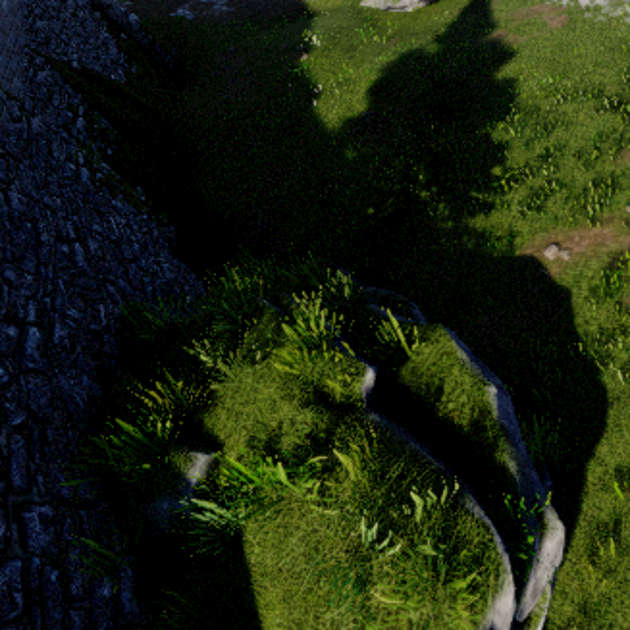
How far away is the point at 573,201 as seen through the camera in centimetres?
1191

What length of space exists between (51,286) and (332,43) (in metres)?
13.8

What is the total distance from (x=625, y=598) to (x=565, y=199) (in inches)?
300

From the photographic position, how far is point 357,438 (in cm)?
671

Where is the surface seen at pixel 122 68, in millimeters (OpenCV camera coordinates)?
(-5531, -7409, 19111)

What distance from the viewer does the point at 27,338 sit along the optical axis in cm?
847

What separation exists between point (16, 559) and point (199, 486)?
5.56ft

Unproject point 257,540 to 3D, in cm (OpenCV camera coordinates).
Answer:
(-52, 228, 670)

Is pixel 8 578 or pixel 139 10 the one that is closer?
pixel 8 578

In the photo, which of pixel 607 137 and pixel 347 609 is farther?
pixel 607 137

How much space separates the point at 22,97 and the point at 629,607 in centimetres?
1364

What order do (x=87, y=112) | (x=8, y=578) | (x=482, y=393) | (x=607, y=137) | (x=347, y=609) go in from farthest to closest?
(x=87, y=112)
(x=607, y=137)
(x=482, y=393)
(x=8, y=578)
(x=347, y=609)

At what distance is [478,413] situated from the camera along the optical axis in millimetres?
6998

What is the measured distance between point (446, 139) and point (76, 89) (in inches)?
349

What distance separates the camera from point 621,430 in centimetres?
879

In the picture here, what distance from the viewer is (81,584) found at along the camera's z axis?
6977 millimetres

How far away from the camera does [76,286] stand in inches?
404

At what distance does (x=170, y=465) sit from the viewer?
723 centimetres

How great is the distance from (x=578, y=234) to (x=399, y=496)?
7.57 meters

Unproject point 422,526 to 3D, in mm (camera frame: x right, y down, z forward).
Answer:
(1069, 1991, 5908)

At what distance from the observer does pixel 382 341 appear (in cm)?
773

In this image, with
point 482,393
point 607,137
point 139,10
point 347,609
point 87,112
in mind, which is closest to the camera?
point 347,609

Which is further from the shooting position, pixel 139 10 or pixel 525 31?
pixel 139 10
